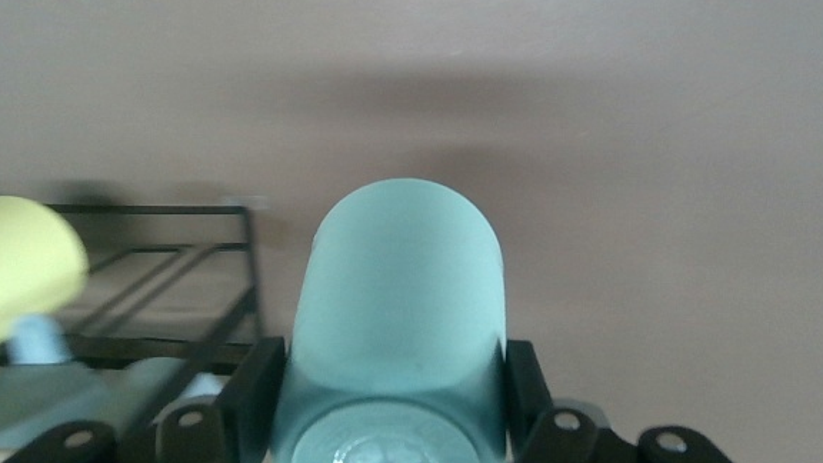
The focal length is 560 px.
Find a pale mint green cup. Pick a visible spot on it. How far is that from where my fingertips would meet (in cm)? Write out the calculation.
Where the fingertips would meet: at (398, 366), depth ≈ 16.4 cm
Pale mint green cup: at (392, 409), depth ≈ 11.5 cm
Ahead = object depth - fingertip depth = 11.5 - 16.4 = -4.9 cm
Right of the fingertips ≈ 0.2 cm
Down from the fingertips ≈ -0.9 cm
Distance = √(ahead² + right² + down²) = √((-4.9)² + 0.2² + (-0.9)²) = 5.0 cm
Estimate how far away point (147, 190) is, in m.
0.389
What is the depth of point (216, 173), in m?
0.382
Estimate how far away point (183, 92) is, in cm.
36.9
